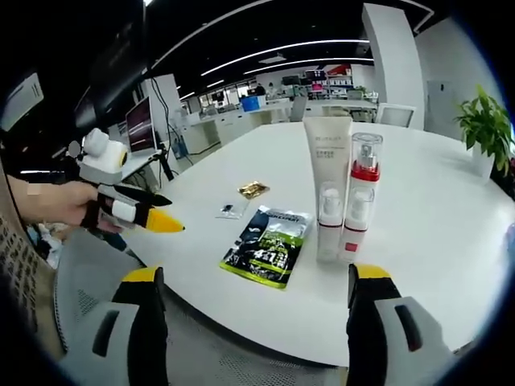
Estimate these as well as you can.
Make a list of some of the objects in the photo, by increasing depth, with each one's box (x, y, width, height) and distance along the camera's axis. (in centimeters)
- white squeeze tube: [317, 182, 26, 80]; 16.3 cm
- white squeeze tube: [303, 117, 49, 87]; 18.1 cm
- black green foil packet: [220, 206, 92, 83]; 25.6 cm
- gold foil packet: [238, 181, 32, 18]; 43.3 cm
- black computer monitor: [126, 97, 31, 57]; 59.6 cm
- gray mesh chair: [290, 96, 17, 26]; 189.3 cm
- blue plastic box: [241, 96, 19, 16]; 256.4 cm
- gray mesh chair: [347, 89, 16, 12]; 286.7 cm
- black computer monitor: [305, 70, 22, 11]; 363.9 cm
- black computer monitor: [282, 76, 18, 9]; 427.9 cm
- black computer monitor: [212, 92, 13, 10]; 501.3 cm

